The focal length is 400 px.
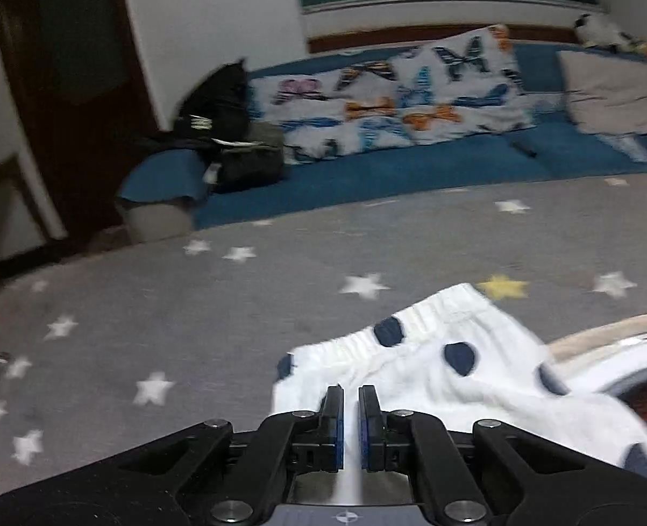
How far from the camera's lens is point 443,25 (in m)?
1.787

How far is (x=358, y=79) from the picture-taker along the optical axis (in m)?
1.482

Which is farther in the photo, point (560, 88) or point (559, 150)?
point (560, 88)

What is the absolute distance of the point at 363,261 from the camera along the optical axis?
0.262 metres

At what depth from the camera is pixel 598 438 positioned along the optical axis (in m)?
0.118

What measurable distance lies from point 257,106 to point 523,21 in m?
1.656

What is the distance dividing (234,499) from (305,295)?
0.185m

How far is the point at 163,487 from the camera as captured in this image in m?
0.060

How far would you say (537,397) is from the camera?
0.144 meters

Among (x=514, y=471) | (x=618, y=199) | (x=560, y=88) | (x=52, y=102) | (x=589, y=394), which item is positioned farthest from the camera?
(x=52, y=102)

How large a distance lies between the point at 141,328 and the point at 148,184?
0.970 m

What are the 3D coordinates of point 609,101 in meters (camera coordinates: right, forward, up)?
(1.273, 1.375, 0.779)

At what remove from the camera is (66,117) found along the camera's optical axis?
177.2 centimetres

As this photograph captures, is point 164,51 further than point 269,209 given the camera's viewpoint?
Yes

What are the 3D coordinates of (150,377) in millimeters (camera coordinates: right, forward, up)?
(-100, 207, -63)

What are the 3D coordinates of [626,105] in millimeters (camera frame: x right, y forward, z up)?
(1365, 1346, 771)

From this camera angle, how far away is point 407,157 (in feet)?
4.248

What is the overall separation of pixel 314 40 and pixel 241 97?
0.579 m

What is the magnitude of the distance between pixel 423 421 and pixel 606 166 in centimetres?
138.1

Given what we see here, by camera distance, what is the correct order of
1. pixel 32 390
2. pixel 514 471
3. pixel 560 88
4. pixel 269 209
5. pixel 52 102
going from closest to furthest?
pixel 514 471 < pixel 32 390 < pixel 269 209 < pixel 560 88 < pixel 52 102

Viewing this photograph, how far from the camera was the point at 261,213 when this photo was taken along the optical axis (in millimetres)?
1105

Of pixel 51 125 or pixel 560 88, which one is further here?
pixel 51 125

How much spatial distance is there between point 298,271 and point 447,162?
1.085 metres
